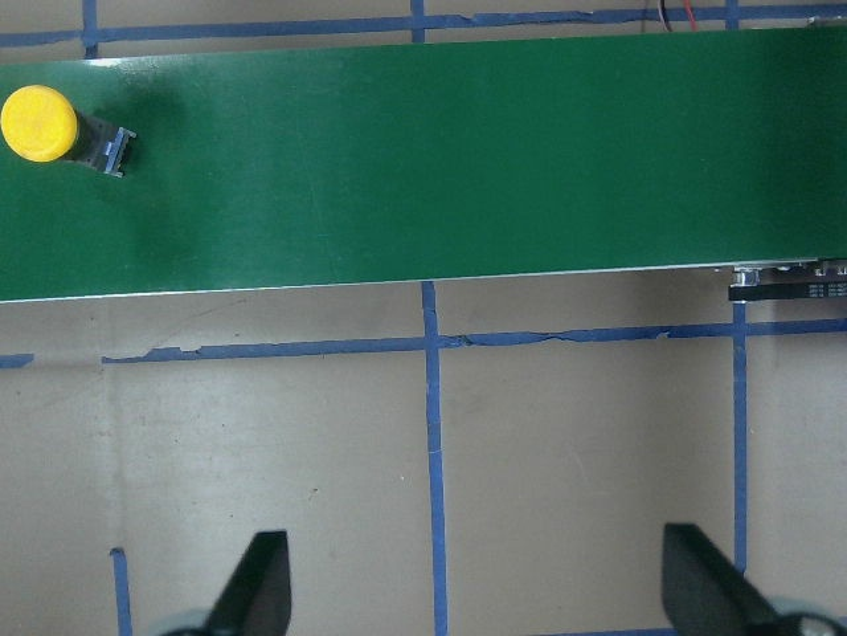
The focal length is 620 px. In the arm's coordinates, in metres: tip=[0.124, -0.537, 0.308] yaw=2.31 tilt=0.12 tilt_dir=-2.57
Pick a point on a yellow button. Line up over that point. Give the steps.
Yellow button: at (40, 122)
Where the gripper would land: (435, 397)
Offset right in the picture ~ -0.214 m
Offset up in the picture ~ 0.169 m
Picture right, in the arm's axes = (cos(yaw), sin(yaw)) = (cos(2.31), sin(2.31)) = (-0.674, 0.739)
Picture up, in the arm's axes = (-sin(yaw), cos(yaw)) = (-0.739, -0.674)
Move = offset right * picture right + offset up * picture up = -0.214 * (-0.674, 0.739) + 0.169 * (-0.739, -0.674) = (0.019, -0.272) m
Target = tip + move = (0.124, -0.537) + (0.019, -0.272) = (0.143, -0.809) m
Distance to move = sqrt(0.019**2 + (-0.272)**2) = 0.273 m
Lined up already (within 0.02 m)? 0.273 >= 0.02, so no
